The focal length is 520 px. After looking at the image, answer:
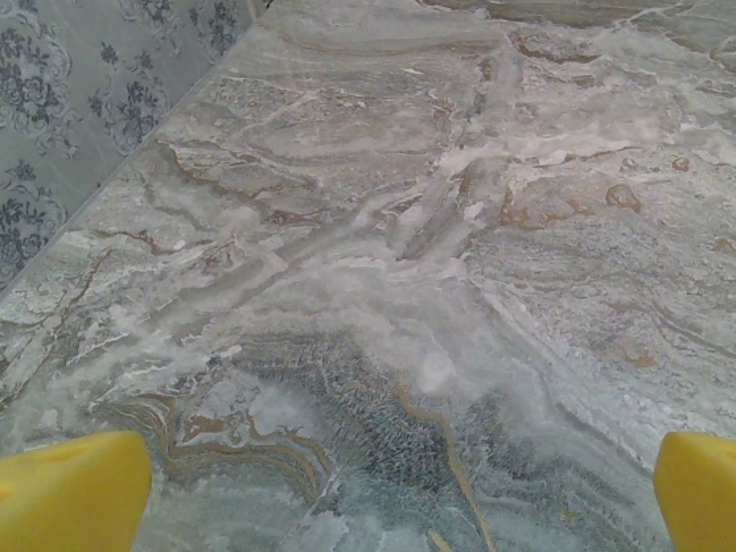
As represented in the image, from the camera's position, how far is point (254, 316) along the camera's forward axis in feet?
0.64

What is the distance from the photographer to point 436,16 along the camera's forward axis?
0.32 m

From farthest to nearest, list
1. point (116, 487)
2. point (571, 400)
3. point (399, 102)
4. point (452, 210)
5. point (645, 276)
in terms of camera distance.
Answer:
point (399, 102), point (452, 210), point (645, 276), point (571, 400), point (116, 487)

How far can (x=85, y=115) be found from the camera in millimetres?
318

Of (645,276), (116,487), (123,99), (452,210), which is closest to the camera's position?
(116,487)

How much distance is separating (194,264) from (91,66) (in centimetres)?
18.5

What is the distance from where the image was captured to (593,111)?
24.2 cm

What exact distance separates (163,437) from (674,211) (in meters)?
0.20

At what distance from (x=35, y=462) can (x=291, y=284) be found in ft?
0.42

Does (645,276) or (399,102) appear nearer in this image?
(645,276)

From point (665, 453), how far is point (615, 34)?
0.885 ft

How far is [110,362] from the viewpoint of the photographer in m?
0.19

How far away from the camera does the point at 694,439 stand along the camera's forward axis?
8.1cm

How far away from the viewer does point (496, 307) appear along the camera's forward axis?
0.18 metres

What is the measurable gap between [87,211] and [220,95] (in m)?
0.10

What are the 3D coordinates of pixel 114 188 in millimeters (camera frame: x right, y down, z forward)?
(-123, -43, 255)

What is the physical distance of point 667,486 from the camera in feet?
0.29

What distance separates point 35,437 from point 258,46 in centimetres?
25.1

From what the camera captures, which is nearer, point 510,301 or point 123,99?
point 510,301

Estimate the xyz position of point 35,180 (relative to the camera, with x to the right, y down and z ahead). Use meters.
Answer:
(-0.186, -0.054, 0.295)

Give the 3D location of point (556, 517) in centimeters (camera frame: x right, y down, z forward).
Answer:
(5.1, 6.6, 13.9)

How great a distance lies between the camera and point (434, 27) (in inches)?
12.27

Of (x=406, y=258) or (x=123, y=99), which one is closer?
(x=406, y=258)
